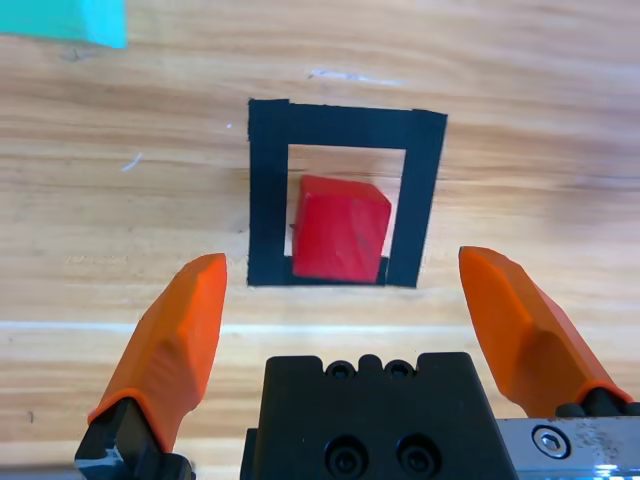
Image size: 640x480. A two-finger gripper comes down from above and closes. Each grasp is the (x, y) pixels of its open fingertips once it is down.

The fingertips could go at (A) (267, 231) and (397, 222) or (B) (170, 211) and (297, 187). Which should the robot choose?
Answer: A

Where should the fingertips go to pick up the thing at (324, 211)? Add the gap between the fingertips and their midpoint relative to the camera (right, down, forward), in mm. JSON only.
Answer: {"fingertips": [[274, 214], [391, 225]], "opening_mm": 62, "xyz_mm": [8, -12, 206]}

